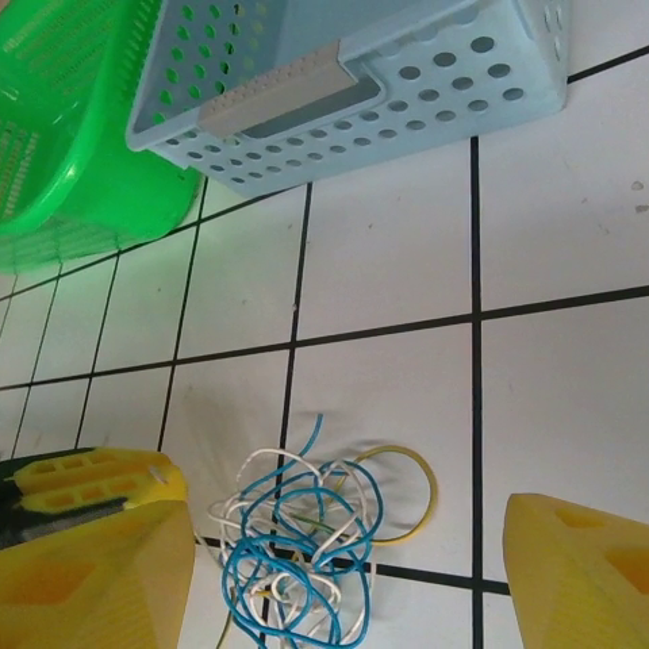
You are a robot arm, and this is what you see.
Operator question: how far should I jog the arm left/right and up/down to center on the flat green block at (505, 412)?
I can't tell, because I don't see any flat green block.

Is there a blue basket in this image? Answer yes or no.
Yes.

